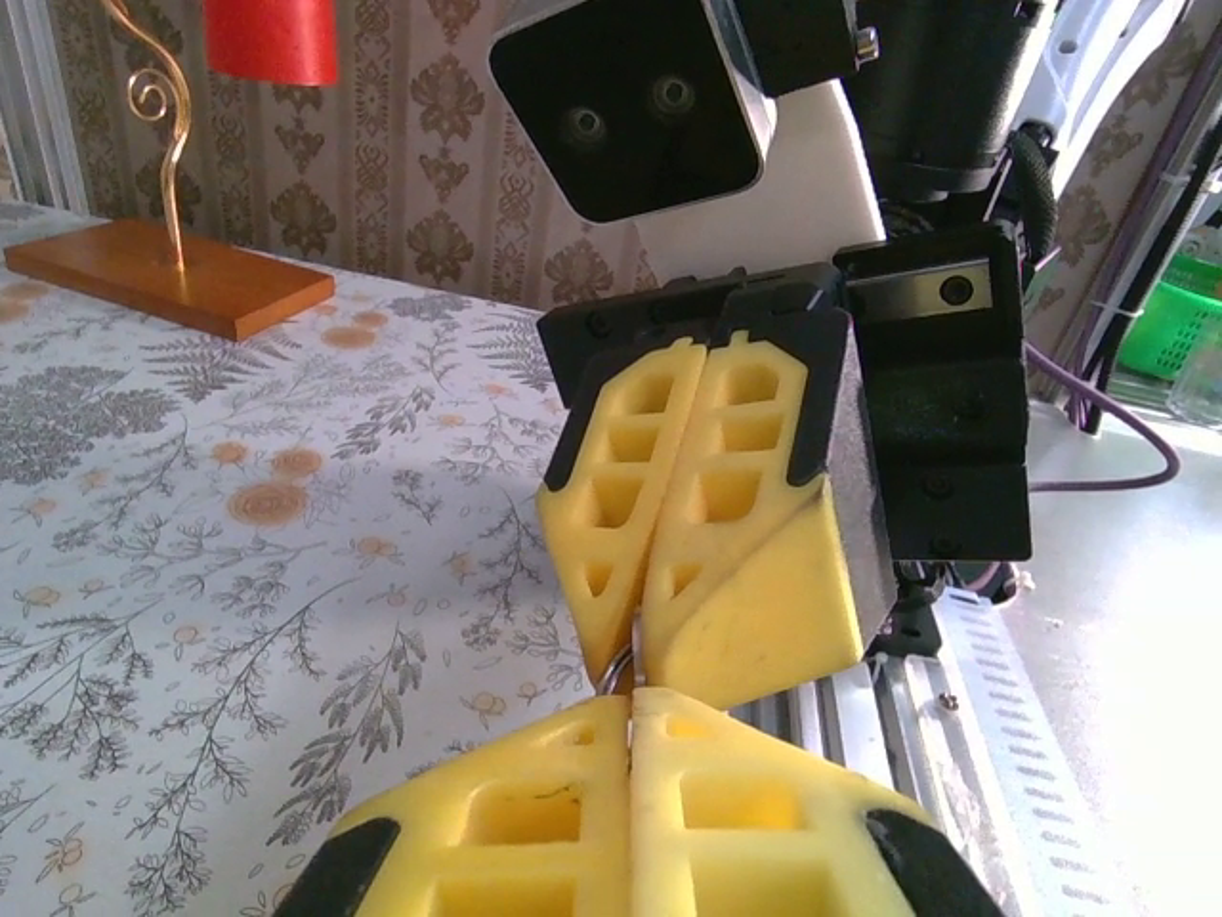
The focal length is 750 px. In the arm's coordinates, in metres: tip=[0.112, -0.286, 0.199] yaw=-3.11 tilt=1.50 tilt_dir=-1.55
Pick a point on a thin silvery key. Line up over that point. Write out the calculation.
Thin silvery key: at (621, 667)
Spot straight below the gripper: below the image
Error right in the image: about -0.002 m
Error up in the image: about 0.013 m
Image right, in the arm's axes = (cos(yaw), sin(yaw)) = (cos(-3.11), sin(-3.11)) = (-1.000, -0.032)
Image up, in the arm's axes = (-sin(yaw), cos(yaw)) = (0.032, -1.000)
Move = error right * image right + error up * image up = -0.002 * (-1.000, -0.032) + 0.013 * (0.032, -1.000) = (0.002, -0.013) m
Target = tip + move = (0.112, -0.286) + (0.002, -0.013) = (0.114, -0.299) m
Distance to move = sqrt(0.002^2 + (-0.013)^2) = 0.013 m
Lined up before moving (within 0.02 m)? 0.013 < 0.02, so yes
